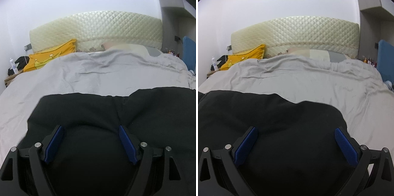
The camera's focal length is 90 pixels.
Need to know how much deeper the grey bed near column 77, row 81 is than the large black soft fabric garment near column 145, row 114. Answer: About 30.1 cm further away.
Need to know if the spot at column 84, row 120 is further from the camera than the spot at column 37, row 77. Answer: no
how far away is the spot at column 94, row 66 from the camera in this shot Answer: Depth: 52.8 cm.
